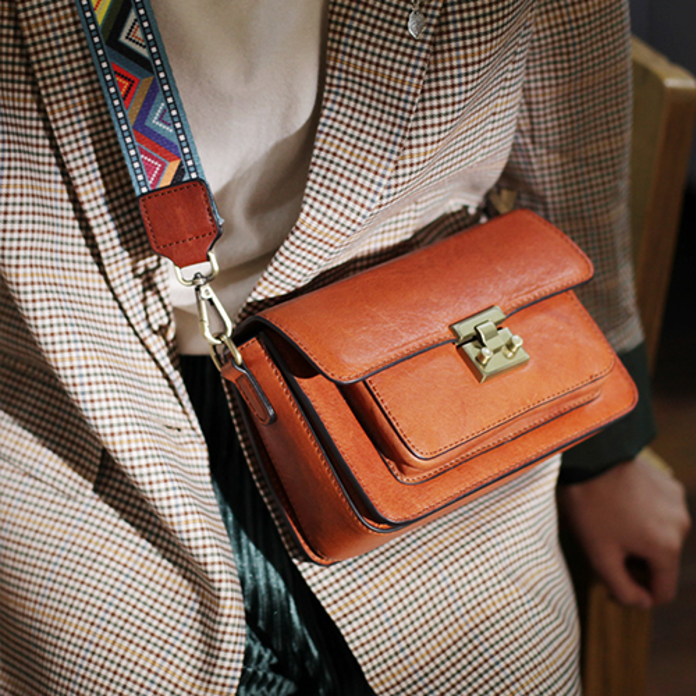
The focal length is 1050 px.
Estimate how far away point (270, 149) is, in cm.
58.6
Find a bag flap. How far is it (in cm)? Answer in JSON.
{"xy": [428, 294], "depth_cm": 57.5}
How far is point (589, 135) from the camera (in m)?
0.669
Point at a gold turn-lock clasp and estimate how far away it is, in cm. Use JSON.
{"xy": [489, 344], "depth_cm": 56.0}
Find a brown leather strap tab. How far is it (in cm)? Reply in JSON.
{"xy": [181, 222], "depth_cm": 55.5}
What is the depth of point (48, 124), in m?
0.556
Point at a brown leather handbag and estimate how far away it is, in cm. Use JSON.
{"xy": [423, 383], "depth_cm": 55.5}
